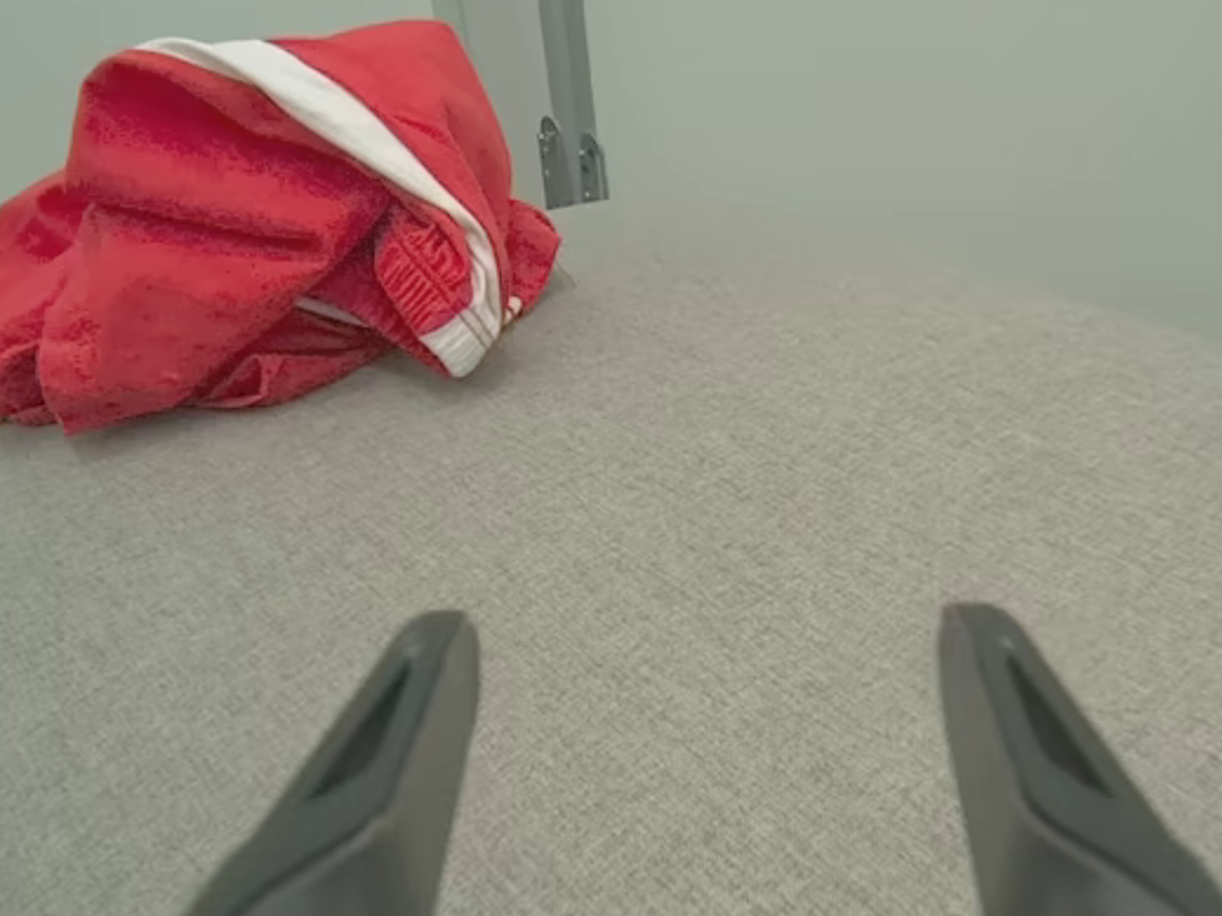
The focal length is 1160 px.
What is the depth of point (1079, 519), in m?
0.304
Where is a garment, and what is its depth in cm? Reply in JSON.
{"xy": [274, 227], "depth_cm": 37.4}
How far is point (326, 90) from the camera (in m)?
0.369
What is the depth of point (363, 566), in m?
0.318
